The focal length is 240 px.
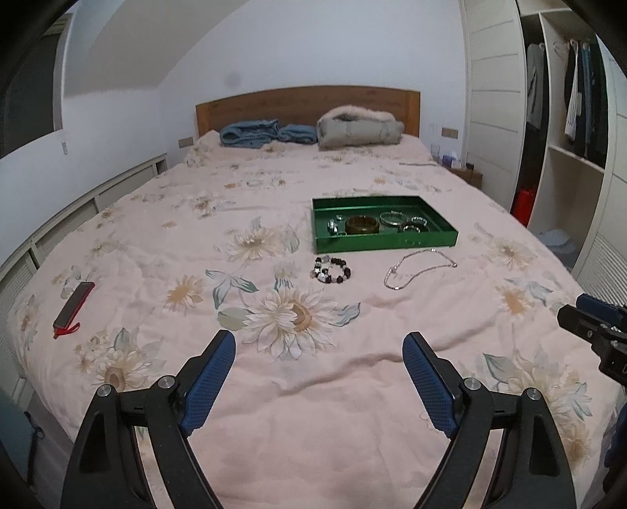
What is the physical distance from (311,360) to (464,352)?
0.645 ft

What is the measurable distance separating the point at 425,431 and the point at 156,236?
697 millimetres

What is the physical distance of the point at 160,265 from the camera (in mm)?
427

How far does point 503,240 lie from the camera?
0.461m

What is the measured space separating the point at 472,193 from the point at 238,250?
838 mm

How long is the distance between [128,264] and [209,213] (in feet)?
0.913

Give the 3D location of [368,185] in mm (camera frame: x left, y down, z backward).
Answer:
(-167, -278, -779)

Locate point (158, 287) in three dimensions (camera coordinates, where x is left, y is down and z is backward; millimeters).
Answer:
(291, 39, -368)

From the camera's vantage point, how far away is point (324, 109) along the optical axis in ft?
5.175

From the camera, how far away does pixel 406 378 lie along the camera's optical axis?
0.240 m

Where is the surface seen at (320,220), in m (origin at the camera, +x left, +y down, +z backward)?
(-0.004, -0.110, -0.563)

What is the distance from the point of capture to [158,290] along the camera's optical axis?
36.3 cm

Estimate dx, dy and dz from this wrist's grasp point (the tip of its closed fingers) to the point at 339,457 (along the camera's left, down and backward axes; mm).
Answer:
(-20, 146, -45)

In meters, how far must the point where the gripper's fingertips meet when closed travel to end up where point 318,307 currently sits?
0.204

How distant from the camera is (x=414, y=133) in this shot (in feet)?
5.303

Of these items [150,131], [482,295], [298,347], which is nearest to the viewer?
[298,347]

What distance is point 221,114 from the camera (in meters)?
1.597

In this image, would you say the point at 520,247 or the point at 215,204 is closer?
the point at 520,247

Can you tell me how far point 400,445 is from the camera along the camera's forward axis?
178 mm

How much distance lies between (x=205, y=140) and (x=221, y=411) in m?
1.803

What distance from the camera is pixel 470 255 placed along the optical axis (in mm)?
423

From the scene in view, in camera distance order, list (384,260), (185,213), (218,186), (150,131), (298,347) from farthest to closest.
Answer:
(150,131)
(218,186)
(185,213)
(384,260)
(298,347)

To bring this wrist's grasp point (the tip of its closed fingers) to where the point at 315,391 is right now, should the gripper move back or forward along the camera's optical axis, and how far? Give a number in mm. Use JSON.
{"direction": "forward", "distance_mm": 105}

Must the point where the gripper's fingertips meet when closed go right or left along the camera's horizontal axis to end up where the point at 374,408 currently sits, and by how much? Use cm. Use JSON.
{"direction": "right", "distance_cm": 5.8}

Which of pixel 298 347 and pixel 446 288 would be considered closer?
pixel 298 347

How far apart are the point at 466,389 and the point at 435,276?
345 mm

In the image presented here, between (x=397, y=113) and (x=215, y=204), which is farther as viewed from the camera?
(x=397, y=113)
